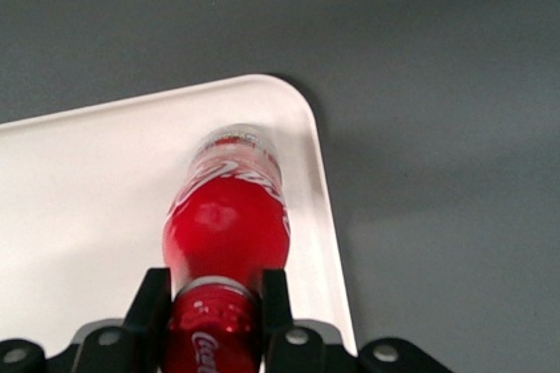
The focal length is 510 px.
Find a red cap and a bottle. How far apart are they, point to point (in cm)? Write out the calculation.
Red cap: pixel (212, 348), depth ≈ 11.6 cm
Bottle: pixel (227, 234), depth ≈ 15.5 cm
Difference across the image ≈ 1.8 cm
Depth difference = 15.5 − 11.6 = 3.9 cm
Total distance = √(difference across the image² + depth difference²) = √(1.8² + 3.9²) = 4.3 cm
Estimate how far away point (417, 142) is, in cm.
29.6
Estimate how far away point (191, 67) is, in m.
0.300
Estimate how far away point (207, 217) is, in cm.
16.3
